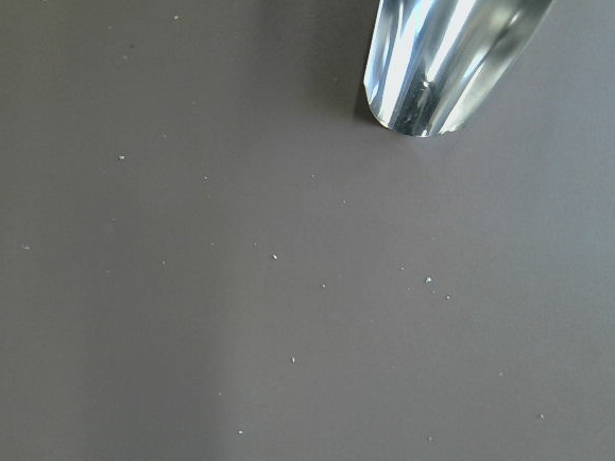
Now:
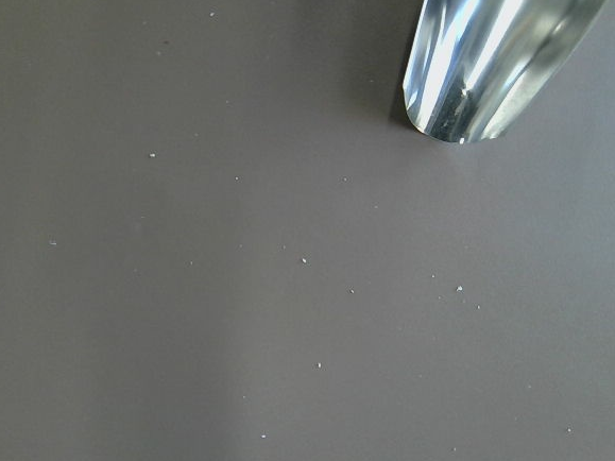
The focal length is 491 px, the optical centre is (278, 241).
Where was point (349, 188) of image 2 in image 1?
[317, 184]
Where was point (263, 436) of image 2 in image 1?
[241, 431]
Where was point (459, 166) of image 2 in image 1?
[424, 158]
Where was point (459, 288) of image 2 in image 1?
[428, 279]
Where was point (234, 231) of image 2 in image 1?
[204, 229]
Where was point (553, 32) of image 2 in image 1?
[510, 23]
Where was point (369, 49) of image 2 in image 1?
[331, 46]
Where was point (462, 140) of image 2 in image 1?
[425, 133]
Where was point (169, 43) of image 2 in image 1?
[134, 46]
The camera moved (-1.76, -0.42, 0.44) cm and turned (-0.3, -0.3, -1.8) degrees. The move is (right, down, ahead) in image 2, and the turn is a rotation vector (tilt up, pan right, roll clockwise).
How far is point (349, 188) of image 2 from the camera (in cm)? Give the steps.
Same point in image 1: (317, 184)
Lens distortion: small
Corrected for the turn = (317, 184) rotated by (0.3, 0.3, 1.8) degrees = (321, 183)
Disparity in x = 321 - 349 = -28 px
Pixels from centre = 321 - 278 = 43 px
Depth = (focal length × move right - pixels from centre × move ahead) / disparity = (491 × (-1.76) - 43 × 0.44) / (-28) = (-864.16 - 18.92) / (-28) = -883.08 / (-28) = 31.5 cm
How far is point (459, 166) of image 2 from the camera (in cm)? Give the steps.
Same point in image 1: (424, 158)
Lens distortion: small
Corrected for the turn = (424, 158) rotated by (0.3, 0.3, 1.8) degrees = (430, 160)
Disparity in x = 430 - 459 = -29 px
Pixels from centre = 430 - 278 = 152 px
Depth = (focal length × move right - pixels from centre × move ahead) / disparity = (491 × (-1.76) - 152 × 0.44) / (-29) = (-864.16 - 66.88) / (-29) = -931.04 / (-29) = 32.1 cm
